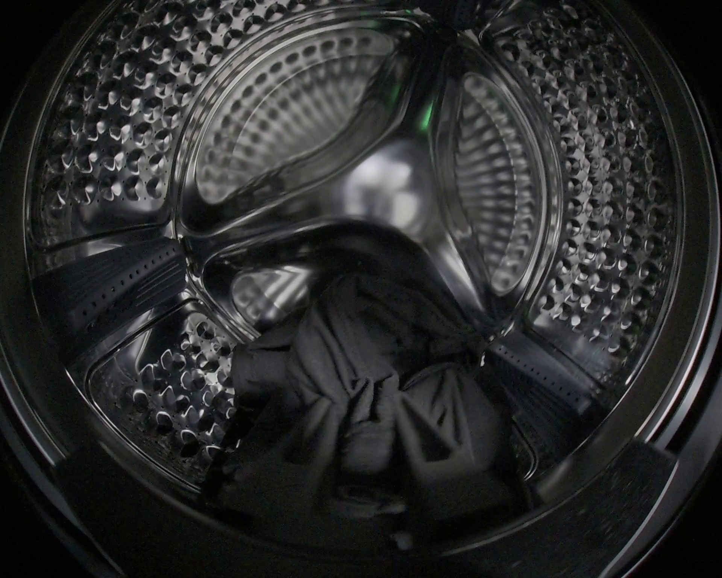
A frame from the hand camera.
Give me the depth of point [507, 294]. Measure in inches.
I'd say 8.9 inches.
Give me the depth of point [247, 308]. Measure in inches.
I'd say 9.4 inches.
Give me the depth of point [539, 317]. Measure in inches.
I'd say 7.7 inches.
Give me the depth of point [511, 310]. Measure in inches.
I'd say 8.8 inches.
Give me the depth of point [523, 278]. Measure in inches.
I'd say 8.6 inches.
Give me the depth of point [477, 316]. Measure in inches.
I'd say 8.6 inches.
